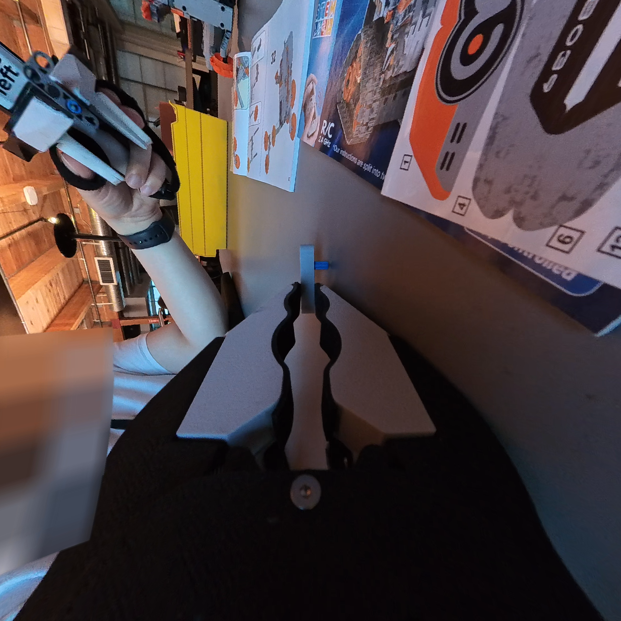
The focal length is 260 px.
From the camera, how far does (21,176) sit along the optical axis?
14.137 ft

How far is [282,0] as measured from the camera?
19.9 cm

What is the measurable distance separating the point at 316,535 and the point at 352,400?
0.107 ft

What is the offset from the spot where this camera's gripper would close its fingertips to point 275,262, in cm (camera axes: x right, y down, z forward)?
(-3.2, -3.3, 9.7)

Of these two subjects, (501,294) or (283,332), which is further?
(283,332)

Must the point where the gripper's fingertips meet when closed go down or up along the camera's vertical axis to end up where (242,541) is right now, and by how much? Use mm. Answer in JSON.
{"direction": "down", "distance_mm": 52}

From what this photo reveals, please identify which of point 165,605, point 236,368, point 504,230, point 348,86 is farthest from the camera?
point 348,86

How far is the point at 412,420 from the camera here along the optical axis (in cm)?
6.7

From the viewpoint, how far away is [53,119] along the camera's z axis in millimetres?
144

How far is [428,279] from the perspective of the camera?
3.34 inches

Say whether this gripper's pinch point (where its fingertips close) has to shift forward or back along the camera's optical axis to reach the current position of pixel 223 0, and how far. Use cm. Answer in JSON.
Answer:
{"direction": "forward", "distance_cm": 19.0}

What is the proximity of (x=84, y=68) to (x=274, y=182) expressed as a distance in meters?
0.14

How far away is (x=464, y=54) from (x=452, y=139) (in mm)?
20

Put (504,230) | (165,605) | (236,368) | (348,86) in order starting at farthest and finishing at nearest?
(348,86)
(236,368)
(504,230)
(165,605)

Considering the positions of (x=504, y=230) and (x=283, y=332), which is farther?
(x=283, y=332)

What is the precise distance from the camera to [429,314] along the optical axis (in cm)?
8.6

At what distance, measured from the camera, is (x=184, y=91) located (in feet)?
6.58

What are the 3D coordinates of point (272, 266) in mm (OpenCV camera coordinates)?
(-37, -44, 258)

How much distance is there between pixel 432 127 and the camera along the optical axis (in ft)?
0.25

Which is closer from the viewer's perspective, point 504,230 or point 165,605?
point 165,605

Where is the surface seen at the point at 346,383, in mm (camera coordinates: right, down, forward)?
(11, 22, 78)

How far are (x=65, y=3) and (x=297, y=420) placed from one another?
7473 millimetres

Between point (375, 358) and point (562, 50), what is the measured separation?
3.14 inches

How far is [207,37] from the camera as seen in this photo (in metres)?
0.49

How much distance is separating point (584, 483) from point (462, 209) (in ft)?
0.22

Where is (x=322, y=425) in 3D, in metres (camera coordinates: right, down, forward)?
(0.008, 0.074, 0.168)

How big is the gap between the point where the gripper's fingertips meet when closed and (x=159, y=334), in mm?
419
